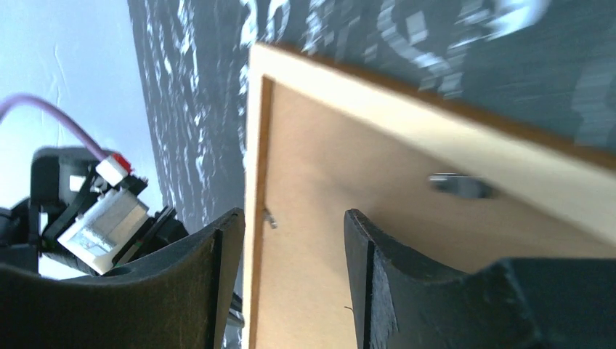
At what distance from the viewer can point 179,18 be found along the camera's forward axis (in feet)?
1.069

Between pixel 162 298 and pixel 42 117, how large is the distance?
0.602 metres

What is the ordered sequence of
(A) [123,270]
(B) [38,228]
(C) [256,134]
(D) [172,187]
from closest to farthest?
(A) [123,270], (C) [256,134], (B) [38,228], (D) [172,187]

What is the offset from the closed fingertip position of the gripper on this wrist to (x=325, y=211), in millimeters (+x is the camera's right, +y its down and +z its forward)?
(18, 2, 35)

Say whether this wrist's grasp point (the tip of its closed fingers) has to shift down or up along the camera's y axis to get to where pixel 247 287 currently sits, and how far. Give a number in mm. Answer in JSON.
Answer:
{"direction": "down", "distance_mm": 84}

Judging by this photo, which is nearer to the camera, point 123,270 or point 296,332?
point 123,270

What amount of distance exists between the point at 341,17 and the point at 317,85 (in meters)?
0.036

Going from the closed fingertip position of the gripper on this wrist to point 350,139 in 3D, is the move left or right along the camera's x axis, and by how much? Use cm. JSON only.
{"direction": "right", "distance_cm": 2.9}

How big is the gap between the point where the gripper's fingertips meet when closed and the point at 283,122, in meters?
0.070

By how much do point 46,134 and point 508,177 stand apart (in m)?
0.645

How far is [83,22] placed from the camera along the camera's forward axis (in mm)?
493

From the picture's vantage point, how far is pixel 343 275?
7.20 inches

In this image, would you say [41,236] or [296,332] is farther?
[41,236]

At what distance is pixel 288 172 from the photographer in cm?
20.4

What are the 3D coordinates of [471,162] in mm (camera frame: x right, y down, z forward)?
(53, -5, 103)

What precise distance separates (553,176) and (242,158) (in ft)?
0.745

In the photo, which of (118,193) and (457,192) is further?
(118,193)

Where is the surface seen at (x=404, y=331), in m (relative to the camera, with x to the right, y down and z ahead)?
(0.019, 0.031, 0.062)

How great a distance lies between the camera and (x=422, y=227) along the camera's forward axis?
141 millimetres

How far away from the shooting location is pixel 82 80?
0.516 meters

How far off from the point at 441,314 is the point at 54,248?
35.8 centimetres

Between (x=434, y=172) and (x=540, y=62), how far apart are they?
5.2 centimetres

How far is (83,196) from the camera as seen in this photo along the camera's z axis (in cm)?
28.0

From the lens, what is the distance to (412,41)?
12.5 centimetres

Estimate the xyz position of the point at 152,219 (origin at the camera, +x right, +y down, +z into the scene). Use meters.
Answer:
(-0.140, 0.037, 0.281)

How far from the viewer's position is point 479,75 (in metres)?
0.108

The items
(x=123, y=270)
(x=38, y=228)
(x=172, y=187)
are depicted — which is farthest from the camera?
(x=172, y=187)
